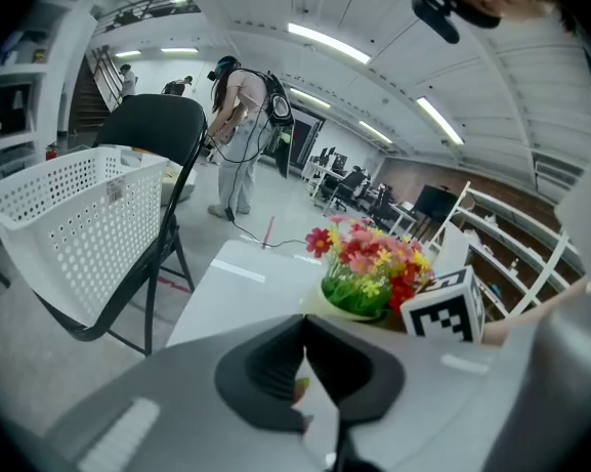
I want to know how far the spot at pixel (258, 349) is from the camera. 6.9 centimeters.
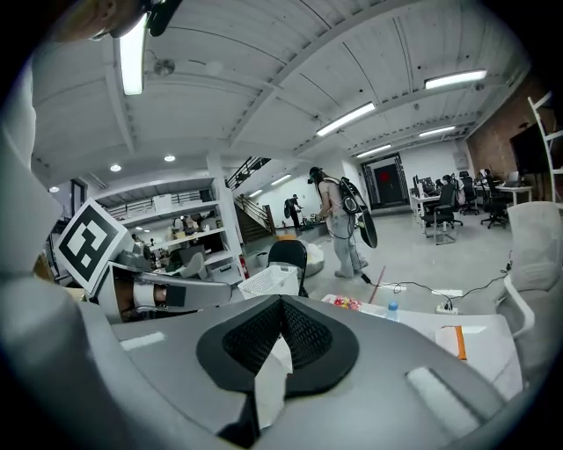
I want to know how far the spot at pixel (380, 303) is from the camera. 99.3 centimeters.
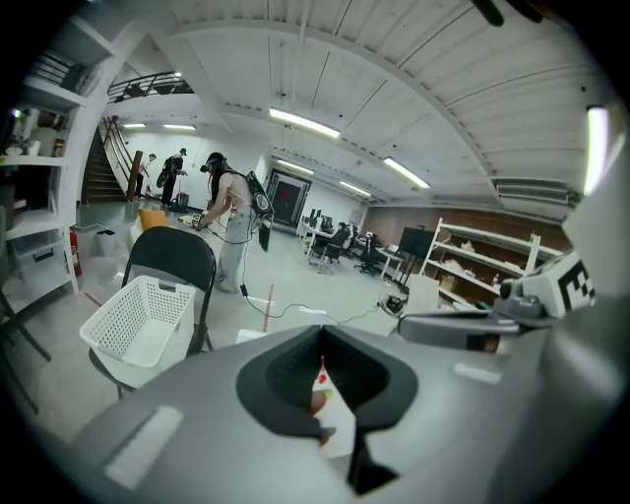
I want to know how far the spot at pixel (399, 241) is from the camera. 455.9 centimeters.
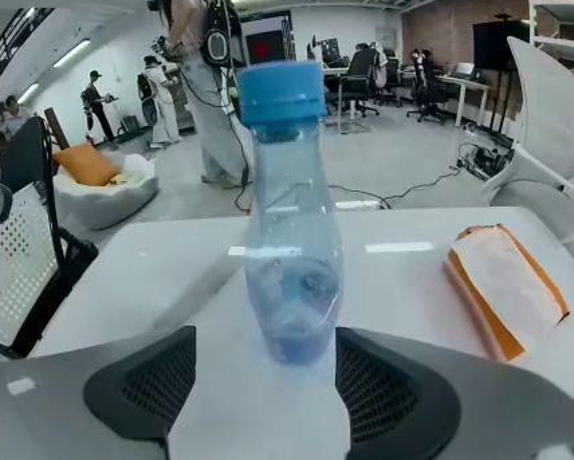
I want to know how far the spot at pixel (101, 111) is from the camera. 298.2 centimeters.
